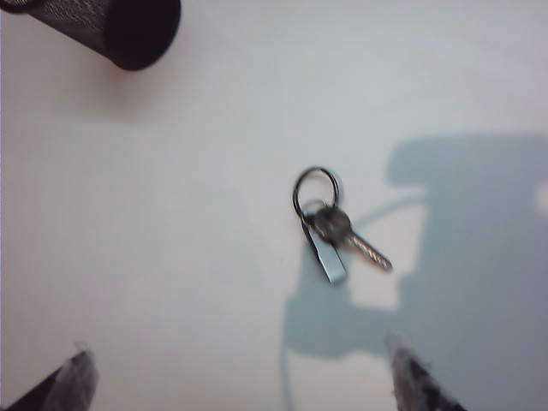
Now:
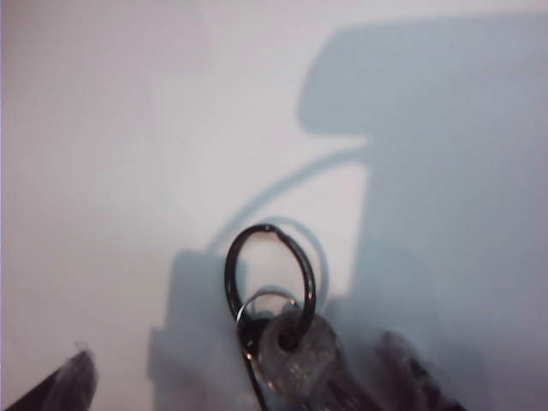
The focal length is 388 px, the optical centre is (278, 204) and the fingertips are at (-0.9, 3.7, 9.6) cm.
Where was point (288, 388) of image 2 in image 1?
[328, 234]
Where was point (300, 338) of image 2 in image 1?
[331, 215]
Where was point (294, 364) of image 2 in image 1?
[331, 225]
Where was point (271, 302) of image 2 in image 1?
[315, 207]
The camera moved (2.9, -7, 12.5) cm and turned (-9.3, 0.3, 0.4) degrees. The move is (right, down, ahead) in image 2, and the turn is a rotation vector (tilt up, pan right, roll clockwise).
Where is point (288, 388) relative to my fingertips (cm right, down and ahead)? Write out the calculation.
Match in image 1: (328, 234)
Lens distortion: small
Without the rotation = (328, 234) rotated by (9.3, -0.3, -0.4) degrees = (326, 171)
Shift in y = 171 − 388 = -217 px
Pixels from centre = 171 − 204 = -33 px
Depth = (focal length × move down − pixels from centre × move ahead) ÷ shift = (388 × (-7) − (-33) × 12.5) ÷ (-217) = (-2716 − (-412.5)) ÷ (-217) = -2303.5 ÷ (-217) = 10.6 cm
Right of the camera = (x − centre x) × depth ÷ focal length = (288 − 278) × 10.6 ÷ 388 = 0.3 cm
Down from the camera = (y − centre y) × depth ÷ focal length = (388 − 204) × 10.6 ÷ 388 = 5.0 cm
Offset = (right, down, depth) − fingertips = (0.3, 5.0, 10.6) − (-0.9, 3.7, 9.6) = (1.2, 1.3, 1.0) cm
Between the fingers? maybe
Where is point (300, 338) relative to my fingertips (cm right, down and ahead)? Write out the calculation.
Match in image 1: (331, 215)
Lens distortion: small
Without the rotation = (331, 215) rotated by (9.3, -0.3, -0.4) degrees = (329, 151)
Shift in y = 151 − 338 = -187 px
Pixels from centre = 151 − 204 = -53 px
Depth = (focal length × move down − pixels from centre × move ahead) ÷ shift = (388 × (-7) − (-53) × 12.5) ÷ (-187) = (-2716 − (-662.5)) ÷ (-187) = -2053.5 ÷ (-187) = 11.0 cm
Right of the camera = (x − centre x) × depth ÷ focal length = (300 − 278) × 11.0 ÷ 388 = 0.6 cm
Down from the camera = (y − centre y) × depth ÷ focal length = (338 − 204) × 11.0 ÷ 388 = 3.8 cm
Offset = (right, down, depth) − fingertips = (0.6, 3.8, 11.0) − (-0.9, 3.7, 9.6) = (1.5, 0.1, 1.4) cm
Between the fingers? maybe
